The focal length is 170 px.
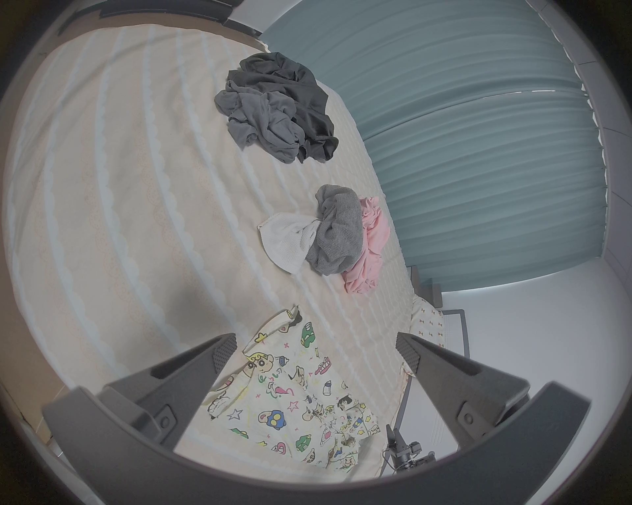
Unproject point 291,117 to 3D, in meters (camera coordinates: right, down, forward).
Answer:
(-0.050, -0.283, 0.298)

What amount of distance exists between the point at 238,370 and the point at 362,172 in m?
0.922

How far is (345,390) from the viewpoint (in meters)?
0.374

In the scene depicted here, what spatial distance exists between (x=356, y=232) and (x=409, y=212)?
1.316 meters

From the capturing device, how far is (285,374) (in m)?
0.241

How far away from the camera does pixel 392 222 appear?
1.190 m

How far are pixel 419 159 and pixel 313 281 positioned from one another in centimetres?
136.4

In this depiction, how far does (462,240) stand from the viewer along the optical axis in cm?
123.4

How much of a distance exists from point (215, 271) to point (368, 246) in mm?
340

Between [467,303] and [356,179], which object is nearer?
[356,179]

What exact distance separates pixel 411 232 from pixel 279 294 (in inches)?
59.68

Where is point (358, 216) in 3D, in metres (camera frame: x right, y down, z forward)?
(0.086, -0.071, 0.332)

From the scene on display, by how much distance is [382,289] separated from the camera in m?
0.721

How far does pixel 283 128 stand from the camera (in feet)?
0.962

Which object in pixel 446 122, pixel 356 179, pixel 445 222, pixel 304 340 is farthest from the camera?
pixel 445 222

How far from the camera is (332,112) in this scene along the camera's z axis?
27.29 inches

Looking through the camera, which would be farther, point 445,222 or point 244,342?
point 445,222

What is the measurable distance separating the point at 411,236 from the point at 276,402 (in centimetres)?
162.1

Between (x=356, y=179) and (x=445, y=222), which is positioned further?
(x=445, y=222)

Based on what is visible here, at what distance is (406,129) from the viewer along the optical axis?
103.3cm

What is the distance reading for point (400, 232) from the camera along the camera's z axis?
4.908 feet

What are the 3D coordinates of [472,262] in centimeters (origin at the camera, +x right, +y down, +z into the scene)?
(149.1, 9.4, 126.4)

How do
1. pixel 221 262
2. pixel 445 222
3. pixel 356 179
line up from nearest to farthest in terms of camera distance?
pixel 221 262 → pixel 356 179 → pixel 445 222
